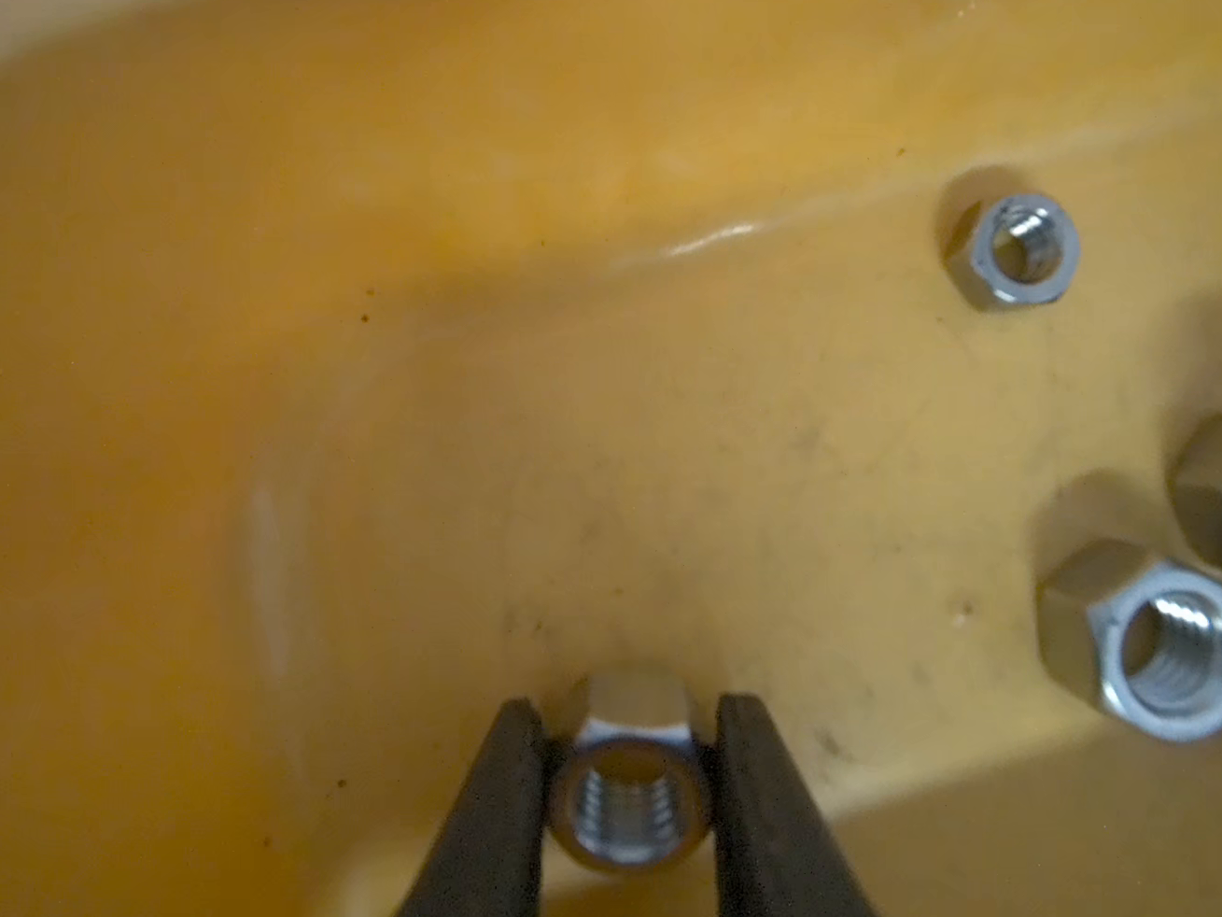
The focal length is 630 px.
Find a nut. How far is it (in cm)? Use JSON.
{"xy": [1146, 638], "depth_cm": 9.5}
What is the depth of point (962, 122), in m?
0.097
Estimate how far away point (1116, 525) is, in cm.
10.3
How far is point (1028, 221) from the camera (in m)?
0.100
